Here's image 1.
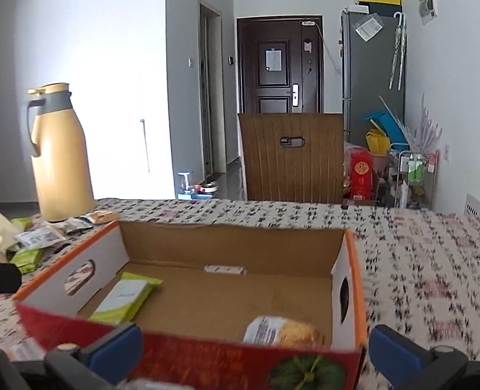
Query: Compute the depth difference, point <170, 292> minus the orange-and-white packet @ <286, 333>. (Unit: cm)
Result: Around 12.0 centimetres, I think.
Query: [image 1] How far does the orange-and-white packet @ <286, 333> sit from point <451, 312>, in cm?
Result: Roughly 21.6 centimetres in a straight line.
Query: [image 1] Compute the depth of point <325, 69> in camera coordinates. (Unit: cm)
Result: I'd estimate 457.1 centimetres.
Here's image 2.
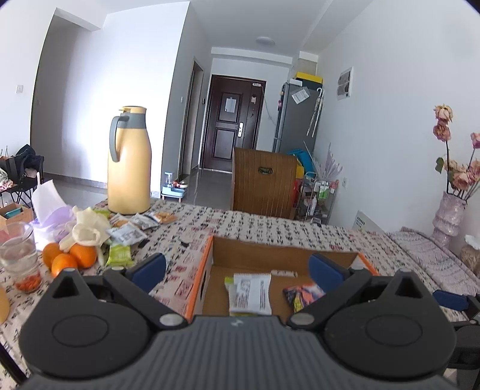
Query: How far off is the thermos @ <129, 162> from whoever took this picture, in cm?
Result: It's about 57.4 centimetres away.
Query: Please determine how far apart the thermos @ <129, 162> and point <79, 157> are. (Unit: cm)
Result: It's about 307.1 centimetres.
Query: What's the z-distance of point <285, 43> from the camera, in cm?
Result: Estimated at 323.6 centimetres.
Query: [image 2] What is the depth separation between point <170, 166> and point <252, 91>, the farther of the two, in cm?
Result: Depth difference is 135.0 centimetres.
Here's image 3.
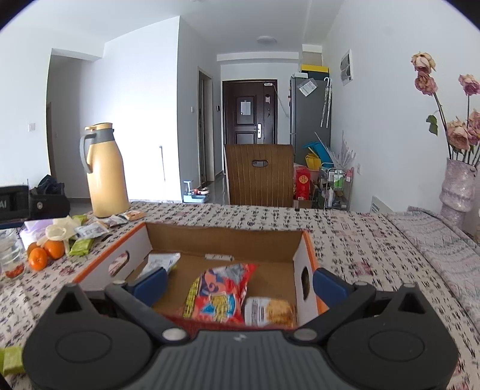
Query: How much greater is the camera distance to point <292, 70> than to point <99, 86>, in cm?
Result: About 144.2 centimetres further away.
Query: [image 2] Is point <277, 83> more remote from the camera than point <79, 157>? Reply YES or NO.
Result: YES
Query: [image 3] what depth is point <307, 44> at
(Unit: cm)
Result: Its depth is about 278.5 centimetres.
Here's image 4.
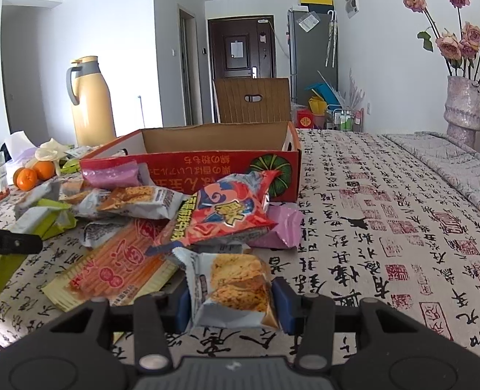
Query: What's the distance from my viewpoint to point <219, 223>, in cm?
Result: Depth: 21.3 centimetres.
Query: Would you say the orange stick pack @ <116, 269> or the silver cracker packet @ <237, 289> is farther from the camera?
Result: The orange stick pack, by depth.
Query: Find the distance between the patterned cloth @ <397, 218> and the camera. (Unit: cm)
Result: Roughly 31.0 centimetres from the viewpoint.
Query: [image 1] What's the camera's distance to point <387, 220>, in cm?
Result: About 65.0 centimetres.
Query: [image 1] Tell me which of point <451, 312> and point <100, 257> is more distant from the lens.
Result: Point <100, 257> is the farther one.
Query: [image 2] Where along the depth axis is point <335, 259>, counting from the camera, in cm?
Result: It's 44.8 centimetres away.
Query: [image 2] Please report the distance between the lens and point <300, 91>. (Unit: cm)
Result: Looks like 284.2 centimetres.
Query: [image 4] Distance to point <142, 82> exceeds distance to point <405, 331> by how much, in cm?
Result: By about 270.2 centimetres.
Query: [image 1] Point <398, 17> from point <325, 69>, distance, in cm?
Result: About 194.9 centimetres, straight-line.
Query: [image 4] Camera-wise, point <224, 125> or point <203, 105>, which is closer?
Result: Should be point <224, 125>.
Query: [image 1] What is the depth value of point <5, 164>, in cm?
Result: Its depth is about 344.8 centimetres.
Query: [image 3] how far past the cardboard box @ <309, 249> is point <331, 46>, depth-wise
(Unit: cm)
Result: That's about 185.1 centimetres.
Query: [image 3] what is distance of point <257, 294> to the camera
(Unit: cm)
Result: It's 34.6 centimetres away.
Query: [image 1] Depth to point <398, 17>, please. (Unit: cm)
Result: 263.8 centimetres, roughly.
